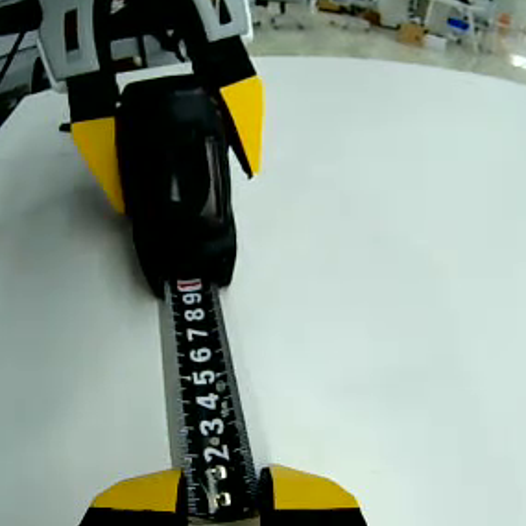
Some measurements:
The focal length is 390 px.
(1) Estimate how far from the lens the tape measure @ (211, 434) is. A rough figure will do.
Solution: 13 centimetres
